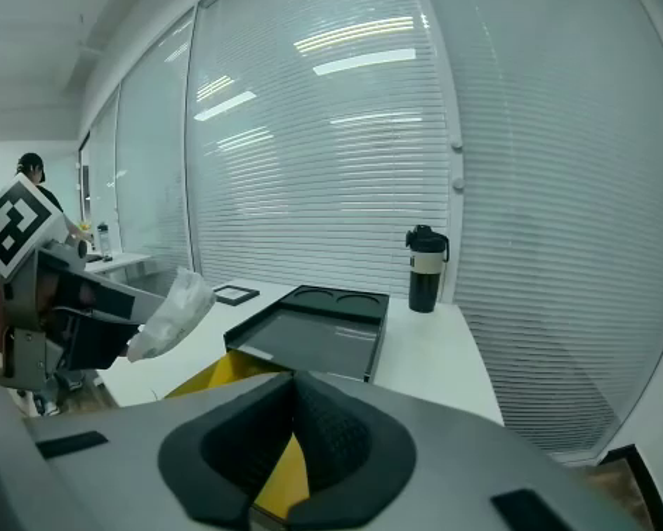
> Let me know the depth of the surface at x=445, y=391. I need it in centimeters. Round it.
Maybe 26 centimeters.
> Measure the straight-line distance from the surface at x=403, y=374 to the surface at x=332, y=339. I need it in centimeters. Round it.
They're about 13 centimeters apart.
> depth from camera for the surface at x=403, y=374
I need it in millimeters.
It's roughly 306 millimeters from the lens.
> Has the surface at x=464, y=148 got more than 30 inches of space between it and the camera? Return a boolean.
False
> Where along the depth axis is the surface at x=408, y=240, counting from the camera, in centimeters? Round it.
Depth: 51 centimeters.
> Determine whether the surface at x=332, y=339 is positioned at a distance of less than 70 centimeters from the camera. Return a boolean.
True
